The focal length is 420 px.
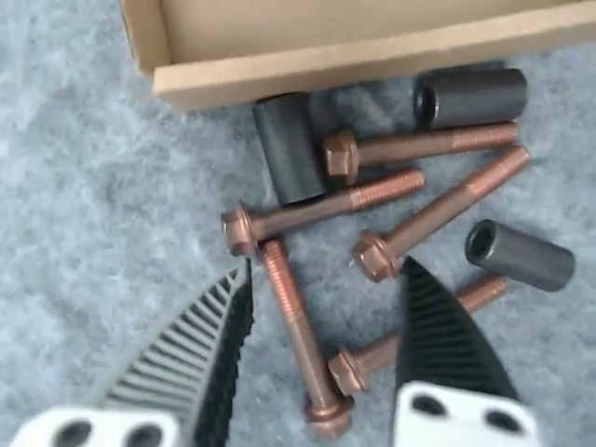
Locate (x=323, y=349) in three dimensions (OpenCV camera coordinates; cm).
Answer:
(1.1, 4.7, 15.4)

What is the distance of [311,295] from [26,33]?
126 mm

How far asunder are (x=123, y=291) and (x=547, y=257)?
0.144 m

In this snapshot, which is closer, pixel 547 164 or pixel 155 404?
pixel 155 404

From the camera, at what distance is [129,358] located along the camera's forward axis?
8.9 centimetres

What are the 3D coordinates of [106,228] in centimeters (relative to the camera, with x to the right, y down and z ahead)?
(-6.2, 0.2, 14.2)

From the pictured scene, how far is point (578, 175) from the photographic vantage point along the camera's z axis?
0.152 meters

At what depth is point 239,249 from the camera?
13.9 centimetres

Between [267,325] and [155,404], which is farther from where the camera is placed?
[267,325]

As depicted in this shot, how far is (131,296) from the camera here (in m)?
0.145

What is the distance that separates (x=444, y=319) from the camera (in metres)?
0.104

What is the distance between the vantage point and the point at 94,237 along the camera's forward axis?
142mm

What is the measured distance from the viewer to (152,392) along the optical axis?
0.267 ft

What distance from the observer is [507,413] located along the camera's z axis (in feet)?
0.240

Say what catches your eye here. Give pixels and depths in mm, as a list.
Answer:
- copper-coloured flanged bolts (291, 318): 143 mm

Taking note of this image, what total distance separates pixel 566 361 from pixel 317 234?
108 mm
